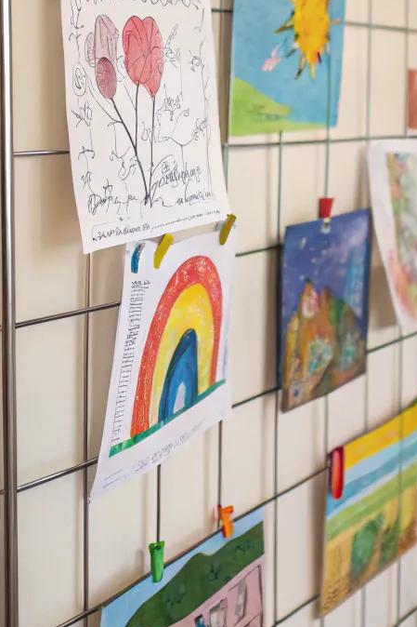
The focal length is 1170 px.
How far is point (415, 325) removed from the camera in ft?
5.90

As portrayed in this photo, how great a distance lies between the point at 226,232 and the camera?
1.26 m

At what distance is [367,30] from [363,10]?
3cm

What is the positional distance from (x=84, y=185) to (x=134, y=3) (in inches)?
7.5

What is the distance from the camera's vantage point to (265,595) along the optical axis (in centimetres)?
145

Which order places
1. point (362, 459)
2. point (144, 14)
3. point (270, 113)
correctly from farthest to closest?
1. point (362, 459)
2. point (270, 113)
3. point (144, 14)

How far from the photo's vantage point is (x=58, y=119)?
3.41 feet

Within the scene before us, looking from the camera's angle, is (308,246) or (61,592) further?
(308,246)

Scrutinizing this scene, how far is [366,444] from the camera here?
165cm

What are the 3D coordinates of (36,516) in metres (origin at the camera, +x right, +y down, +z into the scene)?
(-0.15, 0.18, 1.08)

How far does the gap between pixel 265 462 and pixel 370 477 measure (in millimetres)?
292

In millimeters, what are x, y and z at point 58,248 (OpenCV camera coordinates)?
(-136, -59, 1067)

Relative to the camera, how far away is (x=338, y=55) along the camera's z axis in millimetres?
1485

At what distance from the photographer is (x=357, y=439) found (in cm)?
163

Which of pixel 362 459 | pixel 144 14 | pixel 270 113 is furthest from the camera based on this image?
pixel 362 459

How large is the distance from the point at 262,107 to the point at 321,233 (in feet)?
0.74

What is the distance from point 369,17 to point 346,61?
4.1 inches

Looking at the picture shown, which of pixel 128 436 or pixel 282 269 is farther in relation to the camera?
pixel 282 269

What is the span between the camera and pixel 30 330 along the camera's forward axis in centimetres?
105

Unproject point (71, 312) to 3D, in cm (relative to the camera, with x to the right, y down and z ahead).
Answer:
(-13, 0, 108)

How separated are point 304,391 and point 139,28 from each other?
0.57 metres

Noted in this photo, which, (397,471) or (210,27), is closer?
(210,27)

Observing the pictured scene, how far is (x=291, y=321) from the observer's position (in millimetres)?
1427
